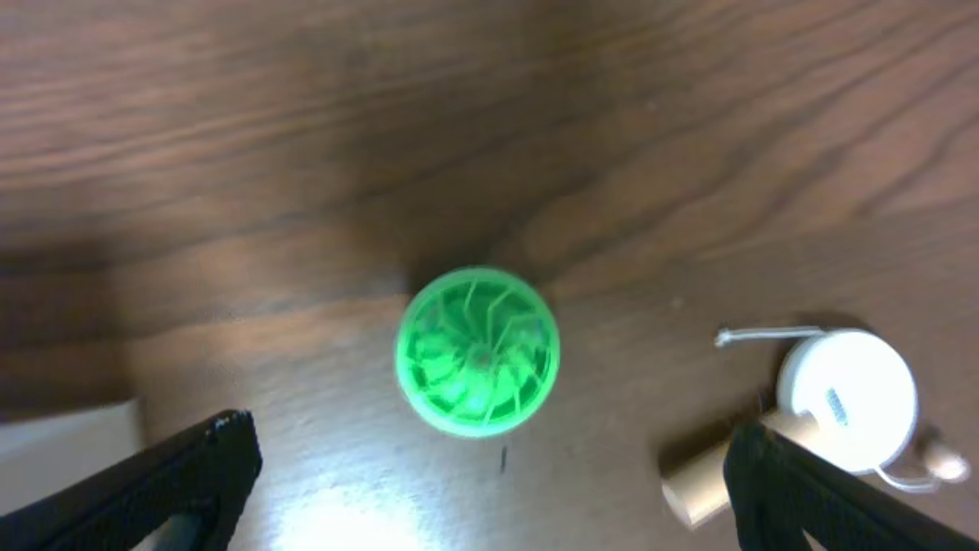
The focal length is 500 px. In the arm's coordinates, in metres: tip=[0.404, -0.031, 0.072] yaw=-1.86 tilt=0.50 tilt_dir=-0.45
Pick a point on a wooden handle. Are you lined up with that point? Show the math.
Wooden handle: at (695, 489)
Where the gripper would land: (469, 399)
Offset right in the picture ≈ 0.078 m
Offset up in the picture ≈ -0.033 m
Picture right, in the arm's axes = (cos(yaw), sin(yaw)) = (cos(-1.86), sin(-1.86)) = (-0.285, -0.958)
Picture up, in the arm's axes = (-sin(yaw), cos(yaw)) = (0.958, -0.285)
Move = offset right * picture right + offset up * picture up = 0.078 * (-0.285, -0.958) + (-0.033) * (0.958, -0.285) = (-0.054, -0.065) m
Goal = tip + move = (0.404, -0.031) + (-0.054, -0.065) = (0.350, -0.096) m
Distance to move = sqrt((-0.054)^2 + (-0.065)^2) = 0.085 m
Lined up (within 0.02 m)? 0.085 >= 0.02, so no
